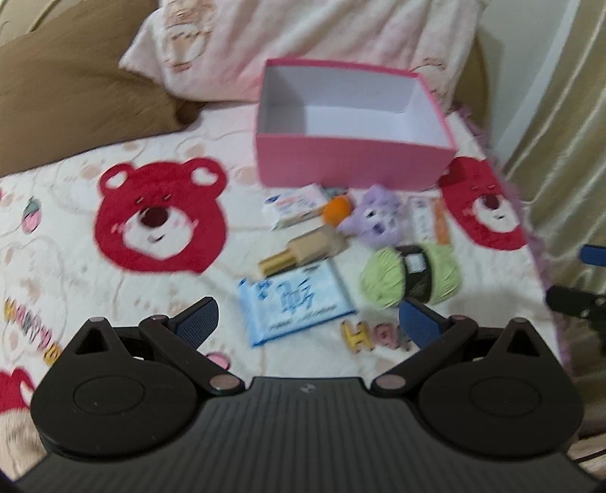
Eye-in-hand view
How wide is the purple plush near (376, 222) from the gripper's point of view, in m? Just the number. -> 0.077
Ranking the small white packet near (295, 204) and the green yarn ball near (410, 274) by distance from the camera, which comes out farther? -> small white packet
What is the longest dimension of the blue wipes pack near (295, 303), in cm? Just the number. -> 13.5
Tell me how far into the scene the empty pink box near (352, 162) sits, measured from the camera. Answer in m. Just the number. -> 0.383
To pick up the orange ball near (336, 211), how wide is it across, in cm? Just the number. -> 3.2
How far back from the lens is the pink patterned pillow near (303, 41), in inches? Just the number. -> 15.6
